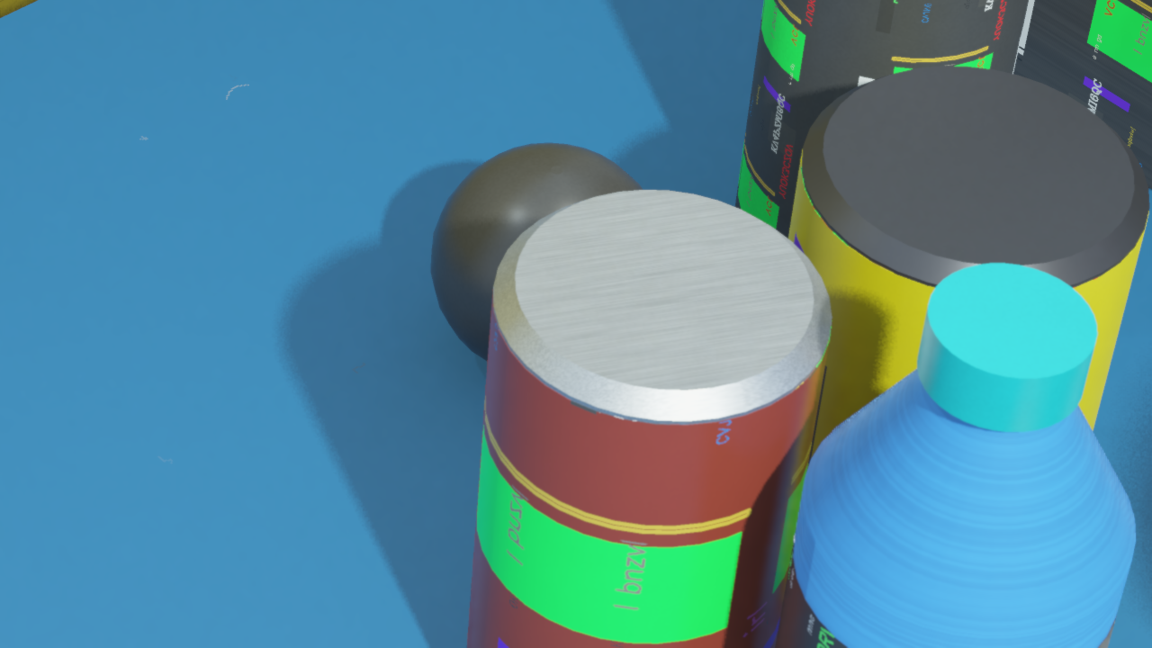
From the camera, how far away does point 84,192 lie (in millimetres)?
793

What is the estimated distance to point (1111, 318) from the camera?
2.143 feet

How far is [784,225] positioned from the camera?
764 mm

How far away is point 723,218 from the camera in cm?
61.4

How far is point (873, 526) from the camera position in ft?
1.831

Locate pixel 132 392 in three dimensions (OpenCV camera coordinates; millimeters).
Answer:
(-106, 16, 740)

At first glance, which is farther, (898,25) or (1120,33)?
(1120,33)

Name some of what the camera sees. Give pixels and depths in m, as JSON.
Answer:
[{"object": "bottle", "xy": [968, 489], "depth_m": 0.549}]

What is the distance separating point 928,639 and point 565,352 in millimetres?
87

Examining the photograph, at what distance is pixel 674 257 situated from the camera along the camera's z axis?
0.604 m

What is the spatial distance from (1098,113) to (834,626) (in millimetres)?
293

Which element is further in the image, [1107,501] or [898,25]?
[898,25]

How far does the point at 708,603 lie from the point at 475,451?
0.433 feet

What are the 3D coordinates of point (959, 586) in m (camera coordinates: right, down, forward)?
(0.068, 0.047, 0.552)

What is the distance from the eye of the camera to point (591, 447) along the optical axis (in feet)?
1.919

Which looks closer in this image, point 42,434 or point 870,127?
point 870,127

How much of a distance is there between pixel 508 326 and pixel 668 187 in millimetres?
226

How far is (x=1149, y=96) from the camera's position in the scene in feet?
2.655
